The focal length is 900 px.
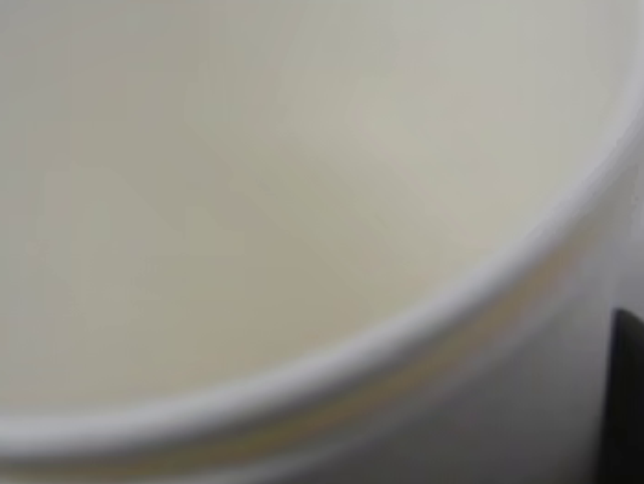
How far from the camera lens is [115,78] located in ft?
0.367

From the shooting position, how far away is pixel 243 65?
11.6cm

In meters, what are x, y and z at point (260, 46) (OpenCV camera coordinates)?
(-0.008, -0.025, 0.115)

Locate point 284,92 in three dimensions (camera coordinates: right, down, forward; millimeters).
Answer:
(-5, -20, 119)

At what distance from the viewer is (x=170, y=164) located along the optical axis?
12.0 centimetres

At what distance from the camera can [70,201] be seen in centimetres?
11.1

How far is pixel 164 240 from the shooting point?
0.123 meters

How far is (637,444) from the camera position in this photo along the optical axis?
0.096m

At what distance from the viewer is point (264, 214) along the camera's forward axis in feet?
0.423

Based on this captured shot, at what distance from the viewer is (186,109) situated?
0.386ft

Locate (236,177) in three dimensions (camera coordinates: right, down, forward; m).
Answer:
(-0.012, -0.009, 0.125)

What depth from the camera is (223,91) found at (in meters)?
0.118
